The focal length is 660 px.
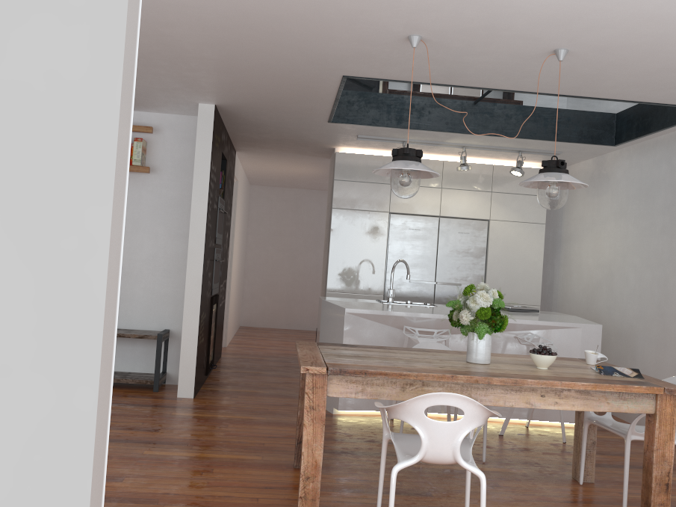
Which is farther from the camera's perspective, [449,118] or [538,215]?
[538,215]

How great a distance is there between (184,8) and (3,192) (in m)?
2.55

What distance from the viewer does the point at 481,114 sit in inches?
242

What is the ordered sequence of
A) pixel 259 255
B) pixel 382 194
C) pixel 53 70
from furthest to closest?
pixel 259 255, pixel 382 194, pixel 53 70

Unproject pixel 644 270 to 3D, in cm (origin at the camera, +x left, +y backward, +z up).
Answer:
(-267, -583, -15)

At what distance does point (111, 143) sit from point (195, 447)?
131 inches

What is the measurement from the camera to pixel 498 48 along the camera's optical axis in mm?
3783

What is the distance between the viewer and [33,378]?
122 cm

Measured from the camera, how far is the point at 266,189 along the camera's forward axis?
463 inches

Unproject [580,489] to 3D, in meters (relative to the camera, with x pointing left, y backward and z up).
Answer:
(-1.42, -3.92, -1.38)

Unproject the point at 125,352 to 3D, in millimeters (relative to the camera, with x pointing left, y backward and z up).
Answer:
(1967, -6094, -914)

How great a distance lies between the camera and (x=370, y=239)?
7.27 meters

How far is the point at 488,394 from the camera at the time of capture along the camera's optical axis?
3234mm

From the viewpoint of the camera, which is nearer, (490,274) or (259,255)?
(490,274)

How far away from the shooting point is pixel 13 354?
121 centimetres

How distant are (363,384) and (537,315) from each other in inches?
122

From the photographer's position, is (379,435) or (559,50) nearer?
(559,50)

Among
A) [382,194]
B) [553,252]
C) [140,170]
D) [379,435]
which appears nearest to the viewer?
[379,435]

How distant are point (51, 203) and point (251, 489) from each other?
105 inches

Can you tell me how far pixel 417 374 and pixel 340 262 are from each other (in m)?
4.13

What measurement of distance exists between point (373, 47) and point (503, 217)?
3.95m

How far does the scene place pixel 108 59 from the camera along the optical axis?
4.04 feet

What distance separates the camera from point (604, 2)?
10.0 ft
